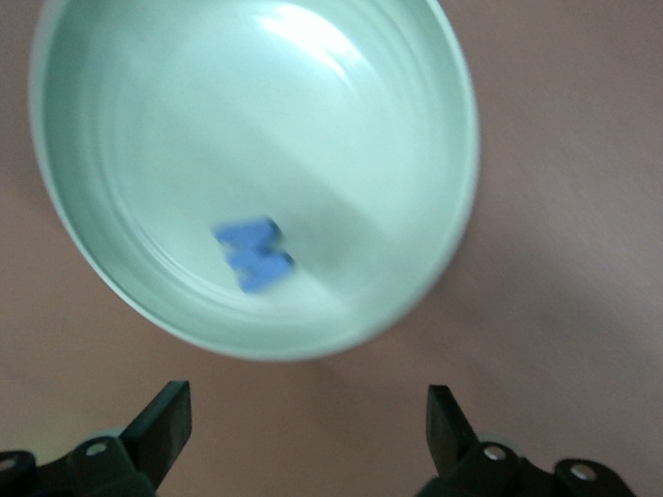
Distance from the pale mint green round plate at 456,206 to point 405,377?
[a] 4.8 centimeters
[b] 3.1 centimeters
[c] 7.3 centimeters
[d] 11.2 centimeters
d
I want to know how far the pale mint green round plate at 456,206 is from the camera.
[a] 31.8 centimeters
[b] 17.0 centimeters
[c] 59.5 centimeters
b
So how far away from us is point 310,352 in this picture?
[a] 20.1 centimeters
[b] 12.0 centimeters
a
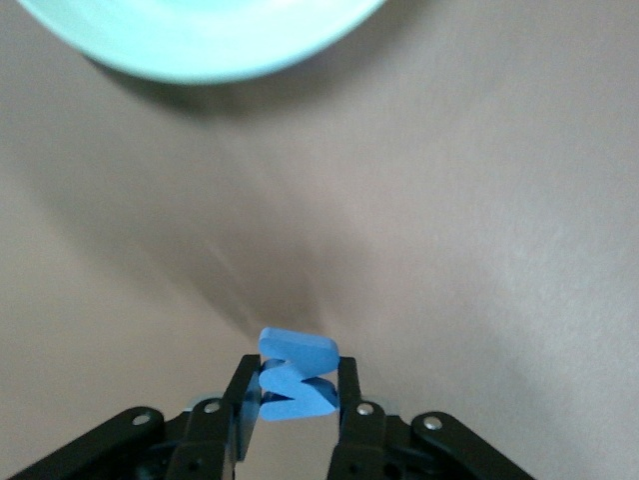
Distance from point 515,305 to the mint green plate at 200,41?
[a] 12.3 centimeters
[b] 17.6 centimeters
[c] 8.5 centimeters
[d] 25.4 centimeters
b
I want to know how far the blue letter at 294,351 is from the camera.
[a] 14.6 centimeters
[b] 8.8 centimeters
a
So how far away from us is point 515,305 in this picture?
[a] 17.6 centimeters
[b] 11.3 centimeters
a
